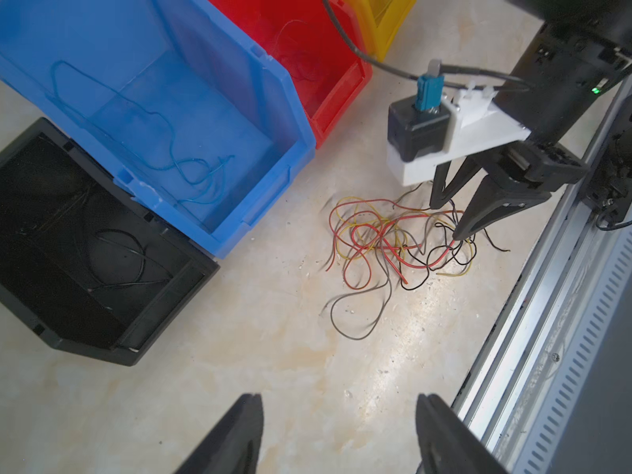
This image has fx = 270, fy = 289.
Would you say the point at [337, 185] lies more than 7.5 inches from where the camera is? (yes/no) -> Yes.
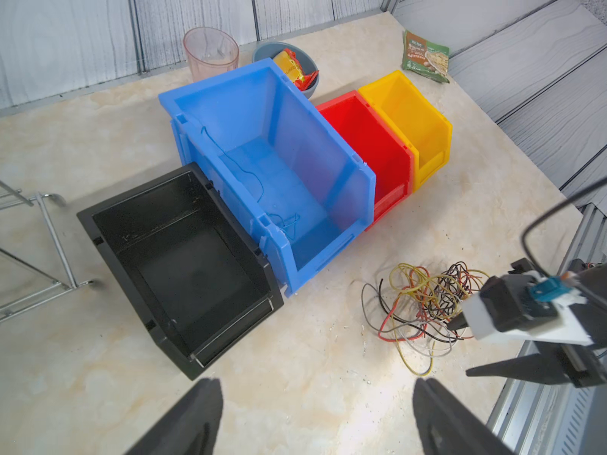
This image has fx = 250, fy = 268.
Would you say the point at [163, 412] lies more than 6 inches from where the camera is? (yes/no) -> Yes.
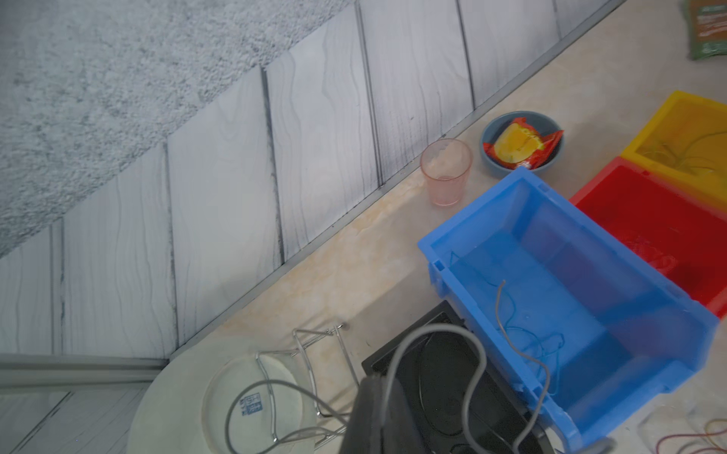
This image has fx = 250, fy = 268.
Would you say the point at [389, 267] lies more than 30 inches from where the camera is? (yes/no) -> No.
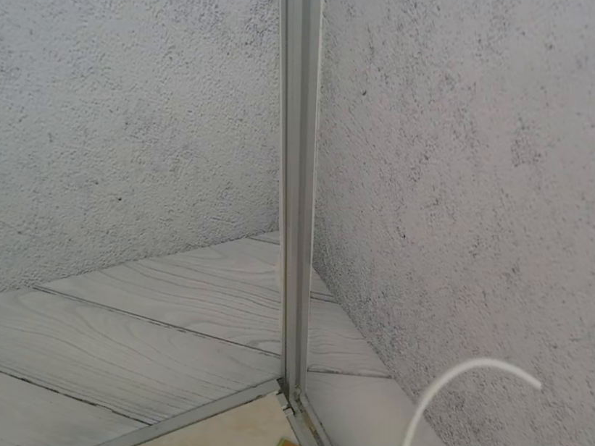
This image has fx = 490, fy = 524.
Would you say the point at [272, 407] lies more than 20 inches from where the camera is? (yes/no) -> Yes.
